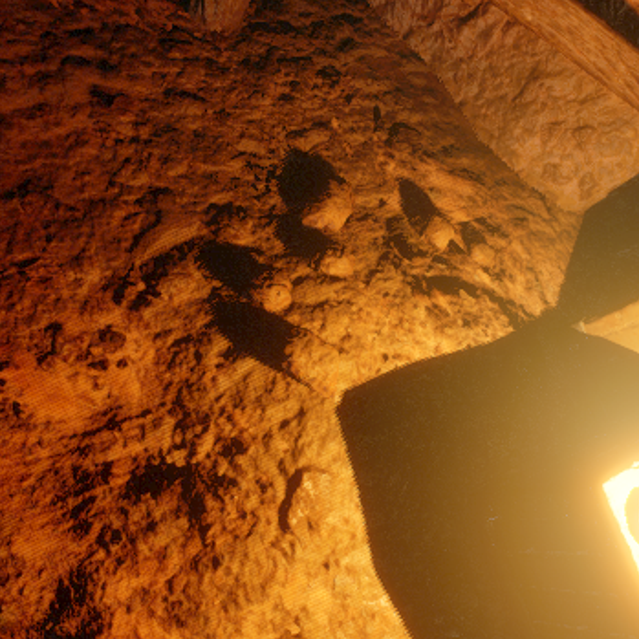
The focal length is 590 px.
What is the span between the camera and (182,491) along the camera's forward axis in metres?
2.41

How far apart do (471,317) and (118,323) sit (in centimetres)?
179

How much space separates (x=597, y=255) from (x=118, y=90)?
10.0ft

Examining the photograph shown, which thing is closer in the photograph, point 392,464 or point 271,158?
point 392,464

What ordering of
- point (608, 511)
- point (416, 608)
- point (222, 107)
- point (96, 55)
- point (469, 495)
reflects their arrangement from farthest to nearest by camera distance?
point (222, 107) → point (96, 55) → point (469, 495) → point (416, 608) → point (608, 511)

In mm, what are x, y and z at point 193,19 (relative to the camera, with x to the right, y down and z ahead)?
(-684, -1636, 3320)

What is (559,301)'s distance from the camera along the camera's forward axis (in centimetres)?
357

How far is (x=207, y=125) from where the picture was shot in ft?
10.3

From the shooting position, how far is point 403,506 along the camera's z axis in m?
2.69

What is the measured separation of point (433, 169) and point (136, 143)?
171 cm

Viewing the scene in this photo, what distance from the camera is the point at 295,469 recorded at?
253 centimetres

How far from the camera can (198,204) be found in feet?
9.71

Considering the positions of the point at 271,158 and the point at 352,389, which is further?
the point at 271,158

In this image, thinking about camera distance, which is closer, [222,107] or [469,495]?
[469,495]

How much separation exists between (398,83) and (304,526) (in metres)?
2.73

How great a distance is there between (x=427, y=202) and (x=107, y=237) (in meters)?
1.79

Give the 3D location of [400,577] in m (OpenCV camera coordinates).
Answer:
(0.37, 1.17, 2.57)

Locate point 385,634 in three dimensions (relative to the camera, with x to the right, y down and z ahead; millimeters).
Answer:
(285, 1351, 2438)

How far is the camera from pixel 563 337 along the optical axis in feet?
10.9

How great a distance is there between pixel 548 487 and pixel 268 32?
290 cm

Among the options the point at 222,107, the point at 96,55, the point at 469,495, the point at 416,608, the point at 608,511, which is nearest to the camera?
the point at 608,511

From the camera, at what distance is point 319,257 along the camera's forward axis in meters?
2.91

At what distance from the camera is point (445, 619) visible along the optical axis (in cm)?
248
